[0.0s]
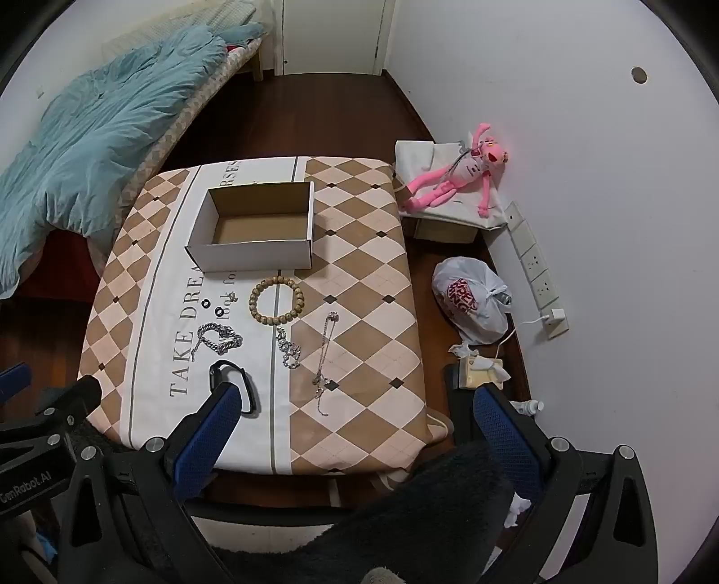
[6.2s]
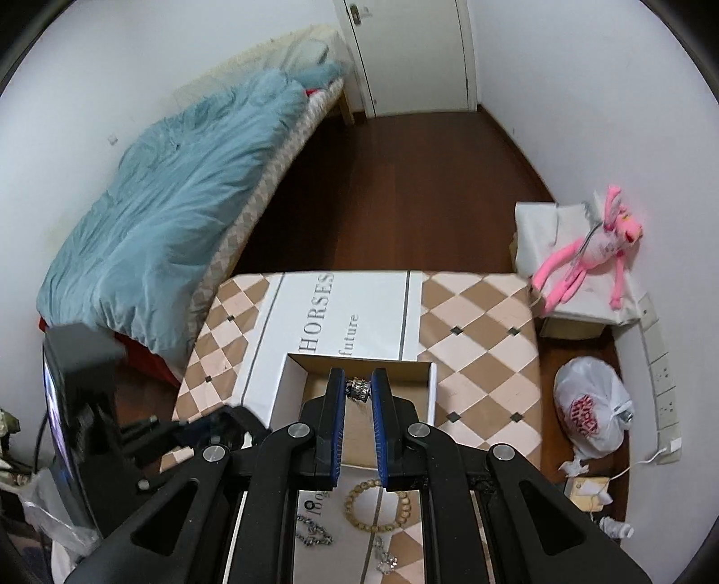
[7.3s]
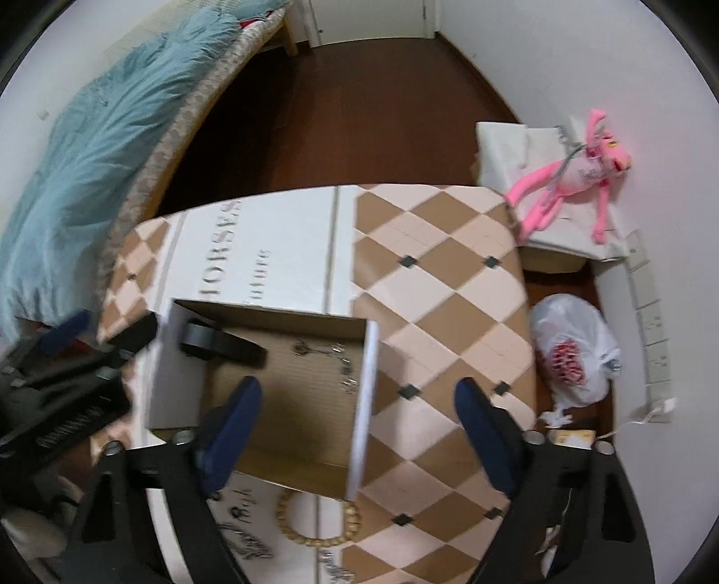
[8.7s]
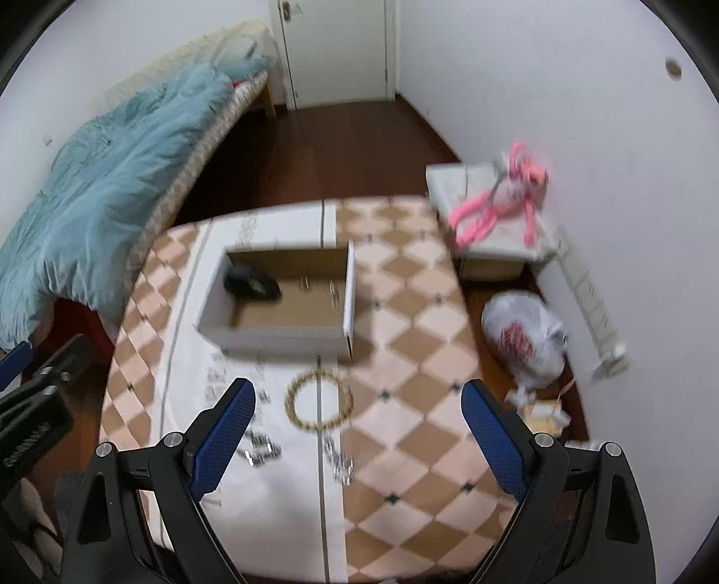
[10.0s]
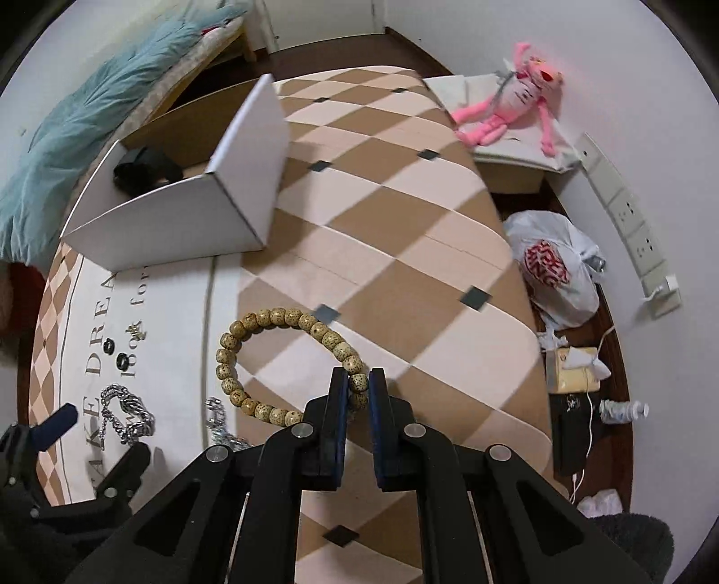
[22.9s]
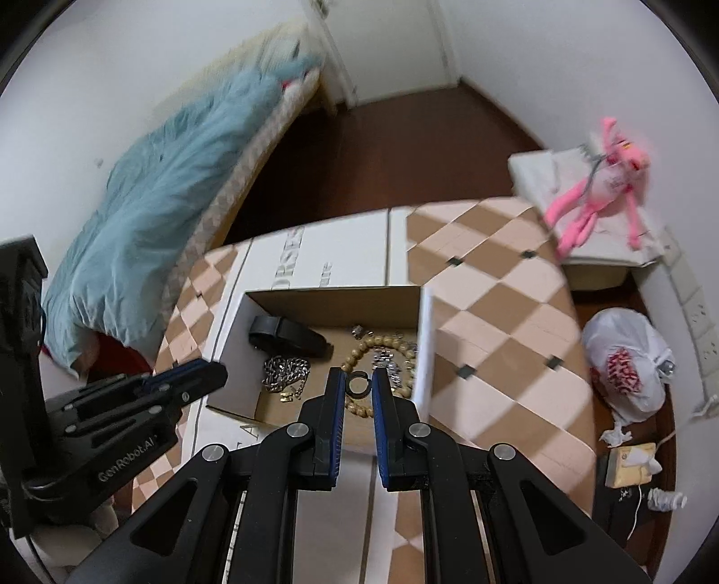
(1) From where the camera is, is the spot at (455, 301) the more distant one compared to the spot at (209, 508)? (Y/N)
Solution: Y
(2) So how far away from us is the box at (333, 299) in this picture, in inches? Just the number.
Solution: 9.3
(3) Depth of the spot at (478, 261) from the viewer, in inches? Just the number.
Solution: 10.7
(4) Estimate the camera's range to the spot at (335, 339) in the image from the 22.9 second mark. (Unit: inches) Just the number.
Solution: 10.9
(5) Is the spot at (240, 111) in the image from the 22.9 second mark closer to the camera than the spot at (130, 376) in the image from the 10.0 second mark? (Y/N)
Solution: N
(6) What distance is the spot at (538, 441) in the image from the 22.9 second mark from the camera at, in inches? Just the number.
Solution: 6.6
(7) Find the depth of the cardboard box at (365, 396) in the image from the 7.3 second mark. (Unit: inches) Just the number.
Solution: 6.2
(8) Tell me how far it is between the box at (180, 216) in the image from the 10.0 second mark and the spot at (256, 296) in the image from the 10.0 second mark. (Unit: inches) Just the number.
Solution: 2.6
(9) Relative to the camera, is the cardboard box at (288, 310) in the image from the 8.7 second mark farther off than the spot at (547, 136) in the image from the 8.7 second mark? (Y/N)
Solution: N
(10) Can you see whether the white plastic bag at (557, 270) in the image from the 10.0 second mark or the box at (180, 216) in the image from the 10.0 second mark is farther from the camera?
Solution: white plastic bag
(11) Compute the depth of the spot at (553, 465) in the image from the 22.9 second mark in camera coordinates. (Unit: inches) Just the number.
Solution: 6.0
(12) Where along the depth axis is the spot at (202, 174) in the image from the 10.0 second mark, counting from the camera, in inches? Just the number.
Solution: 4.0
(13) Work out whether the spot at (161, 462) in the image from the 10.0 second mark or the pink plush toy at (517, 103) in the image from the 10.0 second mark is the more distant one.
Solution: pink plush toy at (517, 103) in the image from the 10.0 second mark
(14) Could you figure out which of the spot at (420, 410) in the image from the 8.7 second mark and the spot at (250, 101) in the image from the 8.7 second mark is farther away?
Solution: spot at (250, 101) in the image from the 8.7 second mark
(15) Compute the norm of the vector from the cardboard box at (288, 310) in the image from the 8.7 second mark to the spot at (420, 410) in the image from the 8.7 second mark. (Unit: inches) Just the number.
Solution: 8.3
